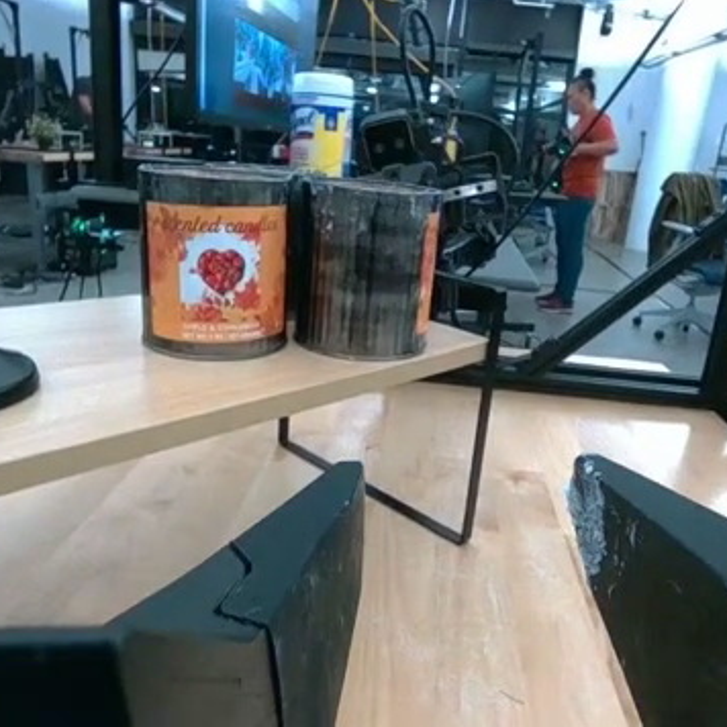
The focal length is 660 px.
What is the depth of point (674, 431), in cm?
69.7
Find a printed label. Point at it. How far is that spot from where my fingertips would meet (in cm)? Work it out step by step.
Where the fingertips would meet: at (464, 482), depth ≈ 11.0 cm
Printed label: at (215, 244), depth ≈ 31.1 cm
Forward = object depth - fingertip depth = 31.1 - 11.0 = 20.1 cm
Right of the fingertips ≈ -9.9 cm
Down from the fingertips ≈ -7.7 cm
Distance = √(forward² + right² + down²) = √(20.1² + (-9.9)² + (-7.7)²) = 23.7 cm
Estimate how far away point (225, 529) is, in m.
0.447
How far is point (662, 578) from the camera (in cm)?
7.6
